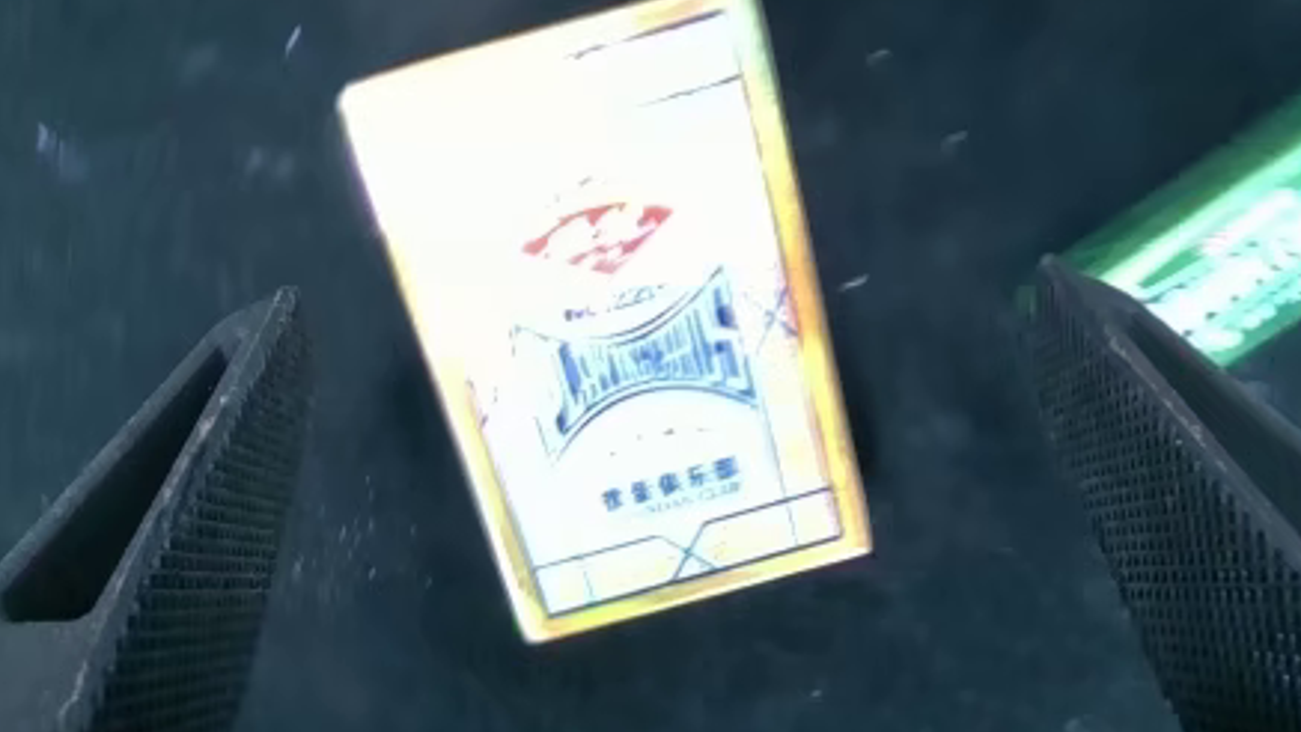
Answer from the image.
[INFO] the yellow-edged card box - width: 6.2 cm
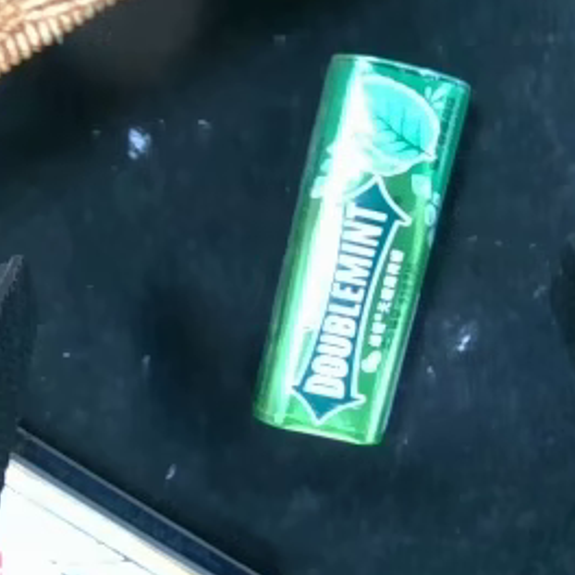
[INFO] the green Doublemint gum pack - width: 3.0 cm
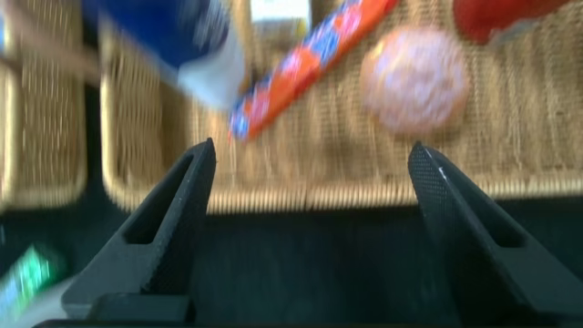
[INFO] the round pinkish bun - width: 6.8 cm
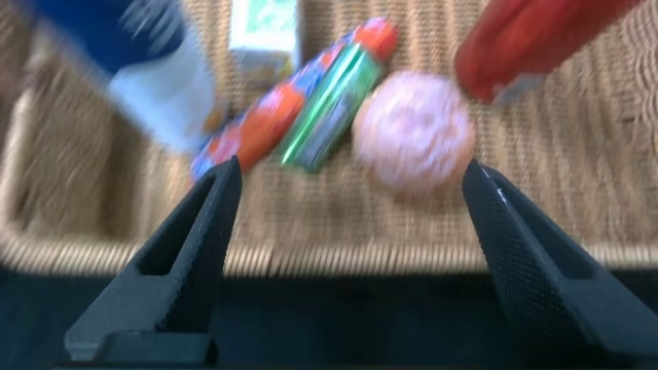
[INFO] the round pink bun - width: 6.9 cm
